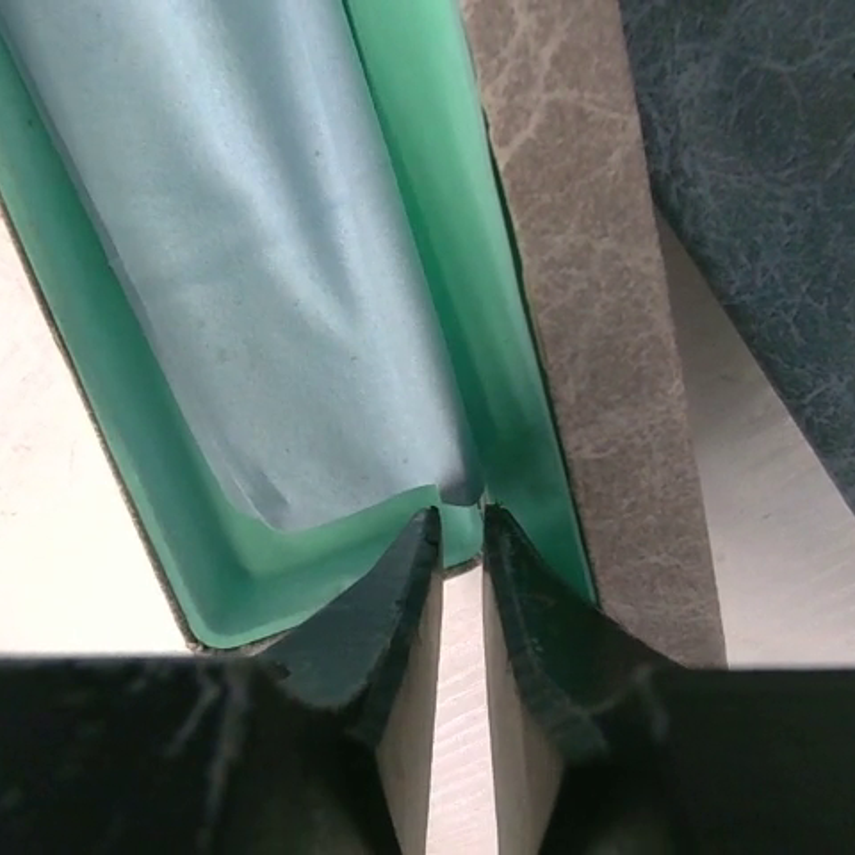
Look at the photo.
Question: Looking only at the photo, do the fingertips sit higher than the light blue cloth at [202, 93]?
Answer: no

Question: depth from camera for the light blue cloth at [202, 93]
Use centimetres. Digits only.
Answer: 13.3

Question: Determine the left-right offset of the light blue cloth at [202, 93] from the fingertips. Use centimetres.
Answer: left 4.5

